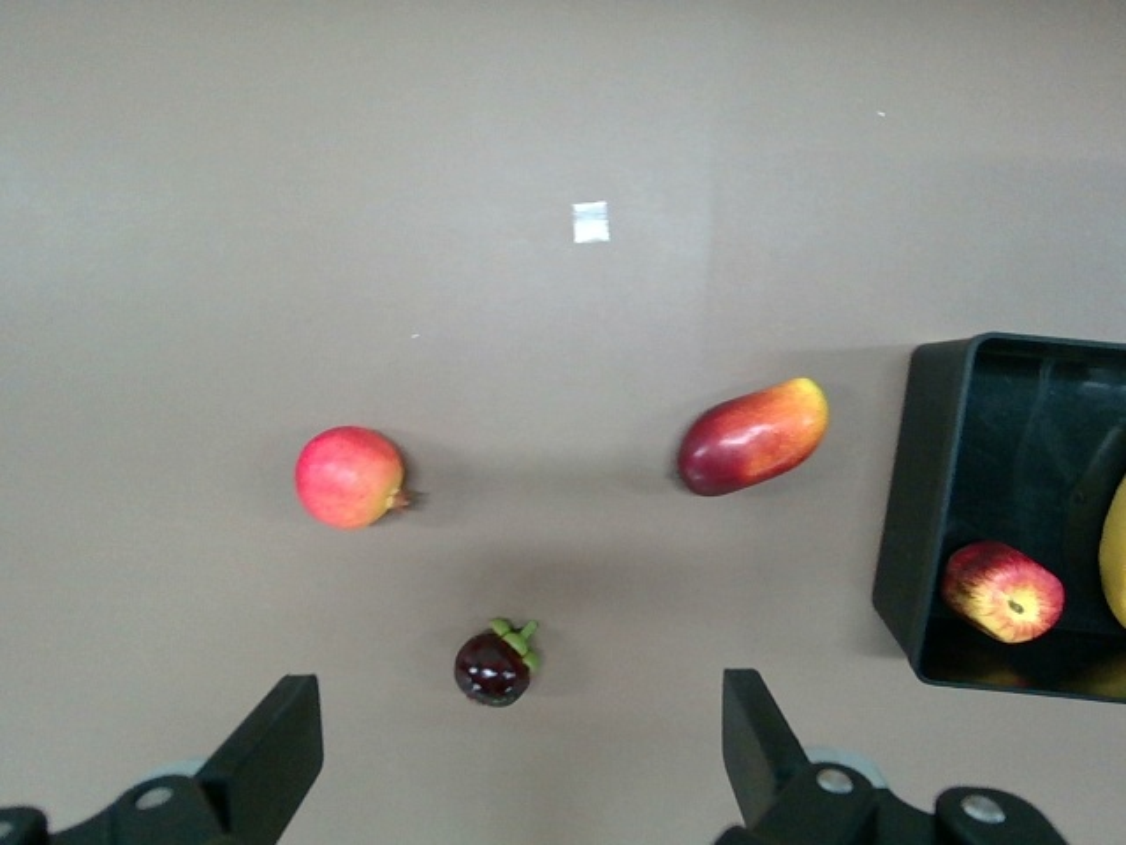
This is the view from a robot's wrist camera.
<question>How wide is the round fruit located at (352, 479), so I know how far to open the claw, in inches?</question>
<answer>Somewhere near 3.2 inches.</answer>
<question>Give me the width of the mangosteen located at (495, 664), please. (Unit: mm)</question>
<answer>roughly 64 millimetres</answer>
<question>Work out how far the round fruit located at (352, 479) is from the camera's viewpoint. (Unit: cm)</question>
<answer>Close to 49.3 centimetres.</answer>
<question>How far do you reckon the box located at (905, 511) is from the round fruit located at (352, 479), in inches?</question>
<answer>My estimate is 16.1 inches.</answer>
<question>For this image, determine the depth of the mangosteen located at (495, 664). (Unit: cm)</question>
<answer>I'd estimate 52.8 centimetres.</answer>
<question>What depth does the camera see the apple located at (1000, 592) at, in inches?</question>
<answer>19.3 inches.</answer>
